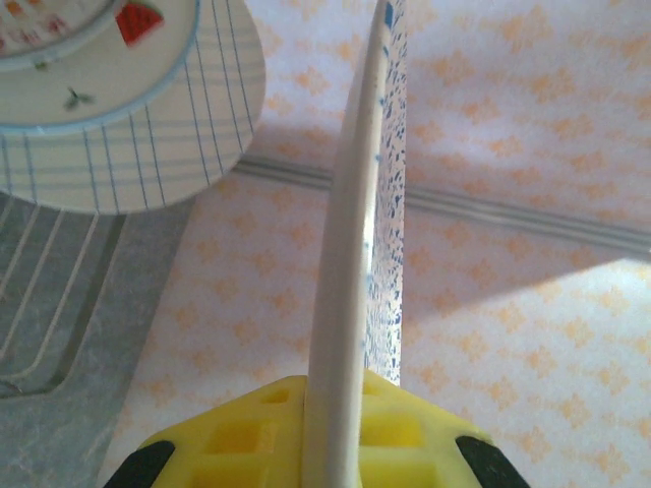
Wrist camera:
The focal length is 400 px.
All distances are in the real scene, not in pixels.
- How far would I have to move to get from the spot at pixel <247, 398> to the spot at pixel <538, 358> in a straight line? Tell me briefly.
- About 0.801 metres apart.
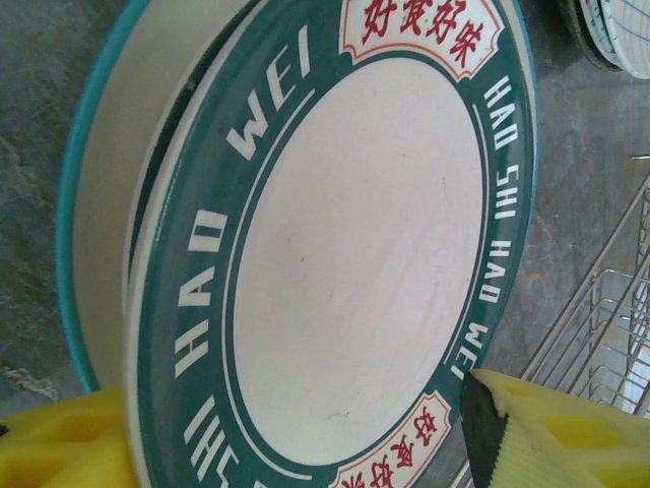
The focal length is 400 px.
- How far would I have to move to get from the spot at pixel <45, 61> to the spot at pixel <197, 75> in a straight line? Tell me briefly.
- About 0.049 metres apart.
